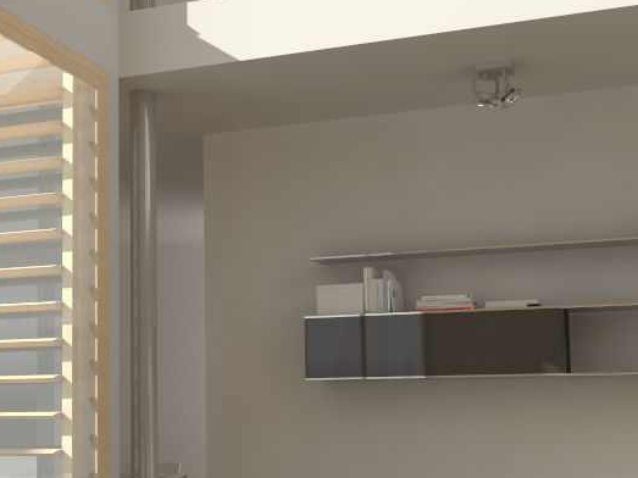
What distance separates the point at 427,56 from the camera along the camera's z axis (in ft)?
15.5

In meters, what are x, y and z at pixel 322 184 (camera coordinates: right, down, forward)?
(0.02, -0.28, 5.66)

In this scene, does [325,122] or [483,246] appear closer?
[483,246]

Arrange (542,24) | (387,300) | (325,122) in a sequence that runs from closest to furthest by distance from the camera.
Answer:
(542,24)
(387,300)
(325,122)

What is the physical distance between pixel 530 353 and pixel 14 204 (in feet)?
7.84

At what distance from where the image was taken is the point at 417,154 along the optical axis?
18.2 feet

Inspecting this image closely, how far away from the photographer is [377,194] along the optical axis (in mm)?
5566

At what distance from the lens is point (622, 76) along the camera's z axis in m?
5.13

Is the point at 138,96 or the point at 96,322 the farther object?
the point at 138,96

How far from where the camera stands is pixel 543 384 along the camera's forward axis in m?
5.20

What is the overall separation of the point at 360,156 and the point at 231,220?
76cm

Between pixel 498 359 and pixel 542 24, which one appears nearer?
pixel 542 24

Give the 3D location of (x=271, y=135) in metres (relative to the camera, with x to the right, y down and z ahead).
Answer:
(-0.26, -0.54, 5.78)

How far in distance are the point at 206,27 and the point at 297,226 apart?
1.31 meters

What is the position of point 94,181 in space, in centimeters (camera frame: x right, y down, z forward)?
(-95, -25, 455)

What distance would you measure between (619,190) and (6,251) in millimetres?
2883

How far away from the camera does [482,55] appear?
15.6 feet

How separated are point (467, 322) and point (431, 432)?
64cm

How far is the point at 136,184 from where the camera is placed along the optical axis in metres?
4.95

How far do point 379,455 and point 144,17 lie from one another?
2.39m

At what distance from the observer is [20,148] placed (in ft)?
13.1

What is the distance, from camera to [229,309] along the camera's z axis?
5.71 metres

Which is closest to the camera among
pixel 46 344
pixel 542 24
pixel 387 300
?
pixel 46 344
